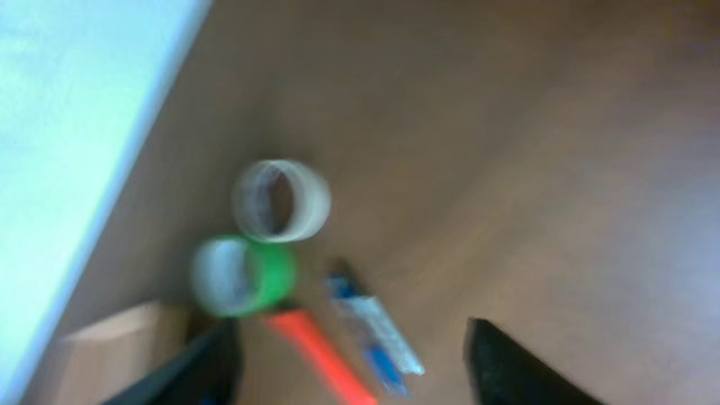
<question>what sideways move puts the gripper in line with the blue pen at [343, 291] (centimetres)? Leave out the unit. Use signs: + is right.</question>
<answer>-1.5</answer>
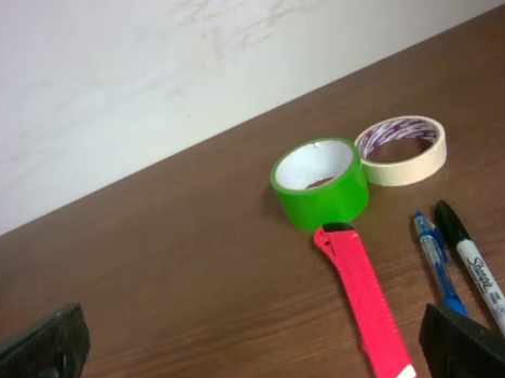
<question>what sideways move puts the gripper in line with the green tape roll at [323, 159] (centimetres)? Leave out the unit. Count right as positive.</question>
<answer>6.9</answer>
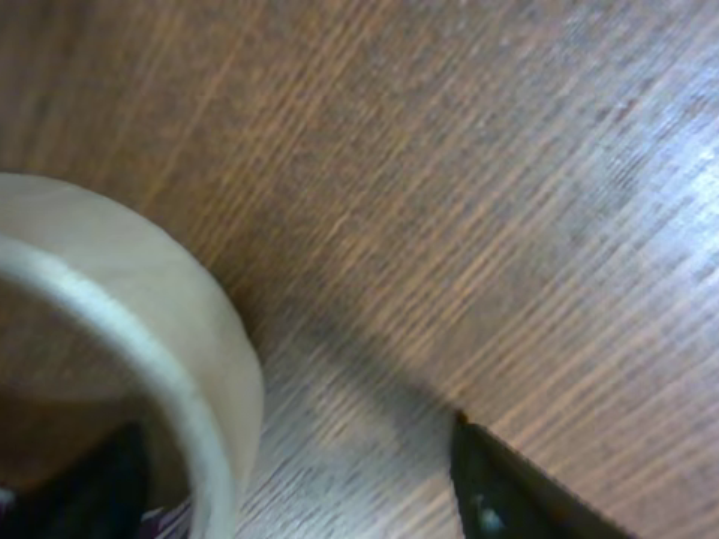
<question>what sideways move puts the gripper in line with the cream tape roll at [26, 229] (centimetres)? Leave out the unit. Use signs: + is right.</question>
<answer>-3.8</answer>
